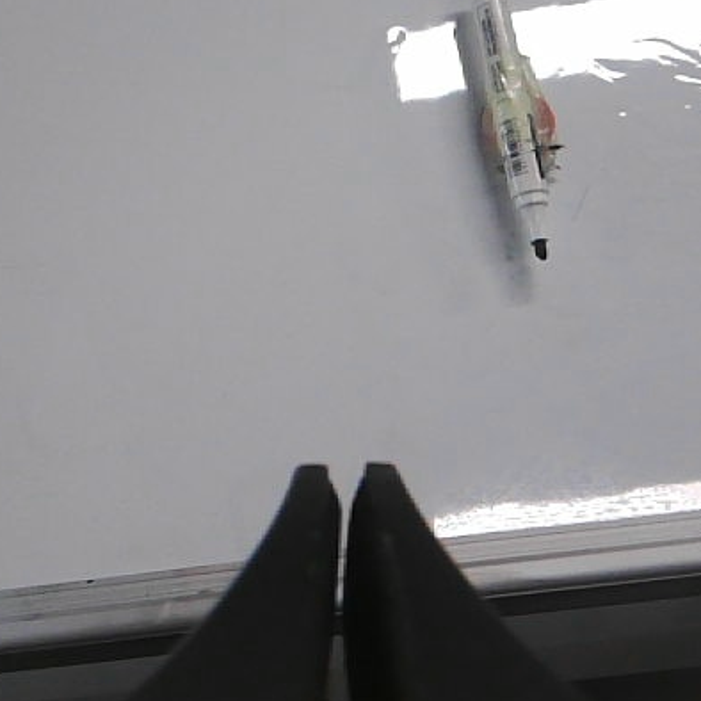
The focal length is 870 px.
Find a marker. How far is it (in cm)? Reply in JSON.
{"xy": [518, 121], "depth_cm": 34.1}
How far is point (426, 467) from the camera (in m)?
0.323
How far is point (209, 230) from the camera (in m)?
0.355
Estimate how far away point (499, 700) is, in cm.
6.6
